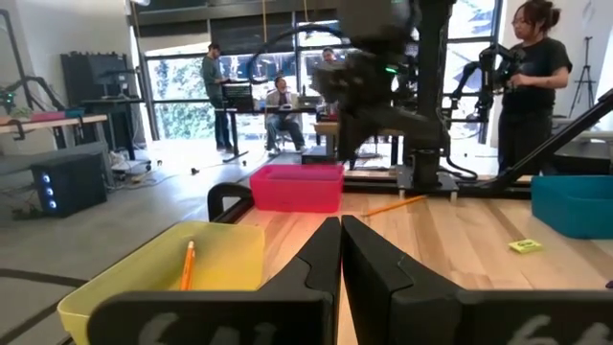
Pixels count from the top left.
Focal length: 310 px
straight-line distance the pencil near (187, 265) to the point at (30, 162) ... 3.18 meters.
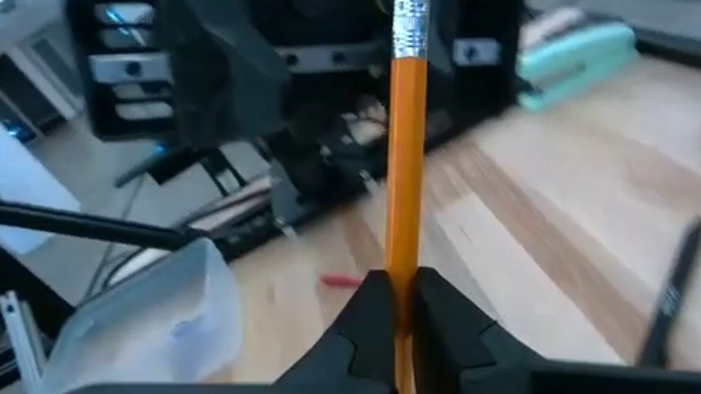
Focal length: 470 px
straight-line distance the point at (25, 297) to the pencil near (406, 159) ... 0.59 meters.
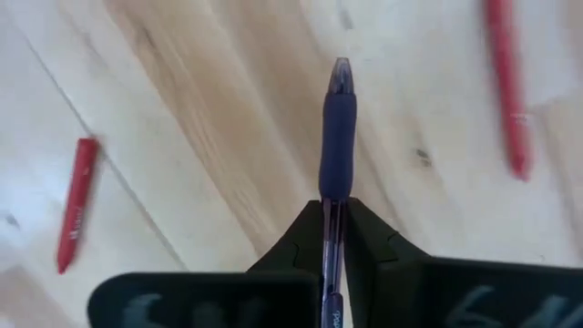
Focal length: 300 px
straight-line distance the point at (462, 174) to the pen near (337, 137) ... 0.10 meters.
